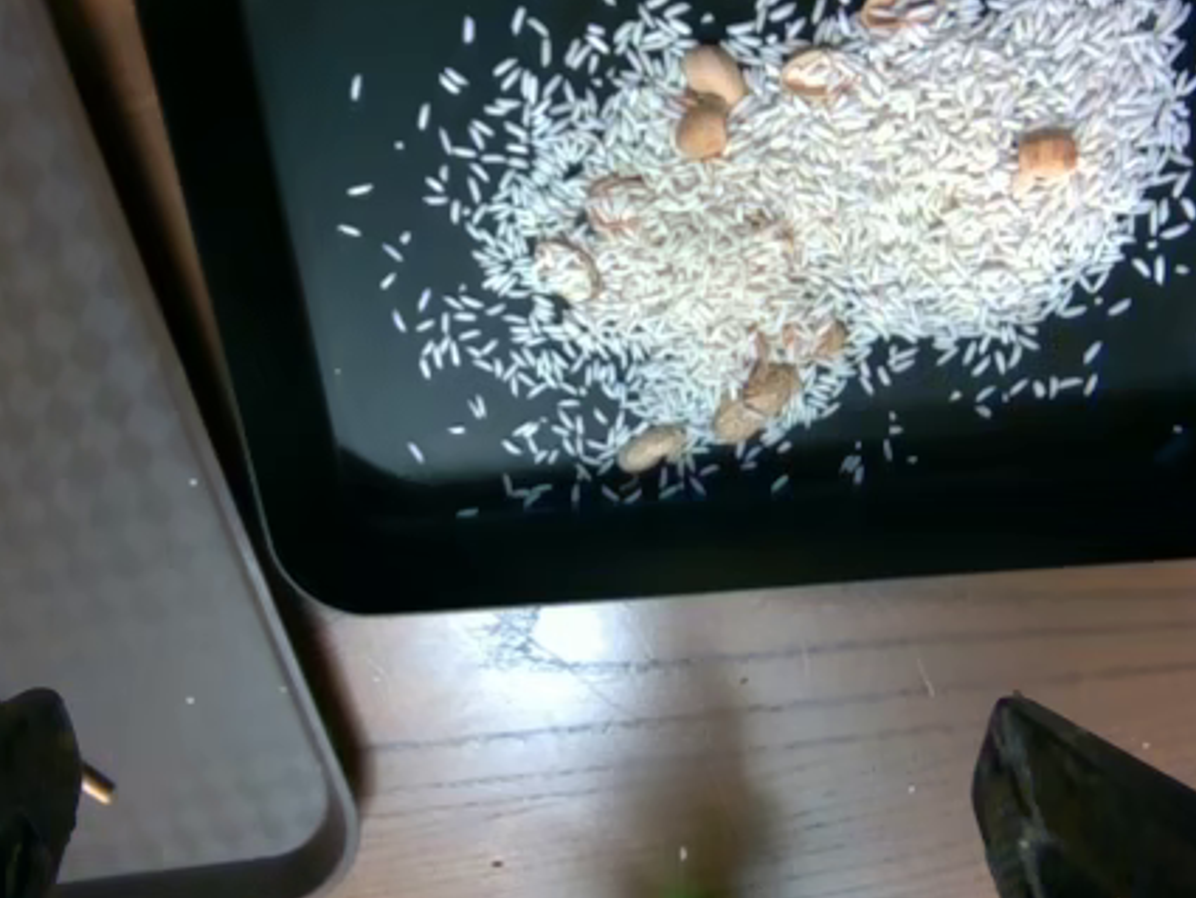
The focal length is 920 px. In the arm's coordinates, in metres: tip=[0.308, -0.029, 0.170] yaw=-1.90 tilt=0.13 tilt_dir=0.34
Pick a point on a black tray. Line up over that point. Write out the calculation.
Black tray: at (1177, 468)
Going straight down, the gripper lands at: (567, 363)
Offset right in the image: about 0.172 m
Offset up in the image: about -0.025 m
Image right, in the arm's axes = (cos(yaw), sin(yaw)) = (cos(-1.90), sin(-1.90)) = (-0.323, -0.946)
Image up, in the arm's axes = (-sin(yaw), cos(yaw)) = (0.946, -0.323)
Move = offset right * image right + offset up * image up = 0.172 * (-0.323, -0.946) + (-0.025) * (0.946, -0.323) = (-0.079, -0.155) m
Goal = tip + move = (0.308, -0.029) + (-0.079, -0.155) = (0.229, -0.184) m
Distance to move = sqrt((-0.079)^2 + (-0.155)^2) = 0.174 m
Lined up before moving (within 0.02 m)? 0.174 >= 0.02, so no
